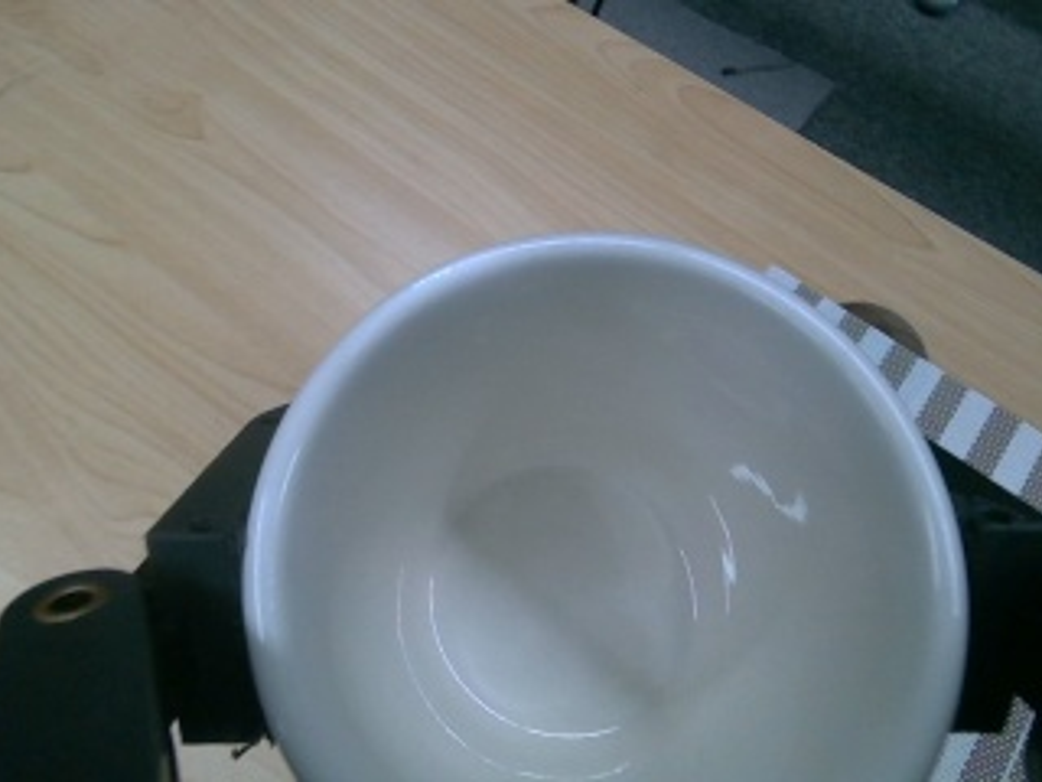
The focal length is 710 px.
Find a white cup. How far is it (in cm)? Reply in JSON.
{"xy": [607, 562], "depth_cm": 9.2}
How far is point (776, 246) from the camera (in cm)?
31.1
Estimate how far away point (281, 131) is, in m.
0.331
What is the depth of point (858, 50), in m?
1.279
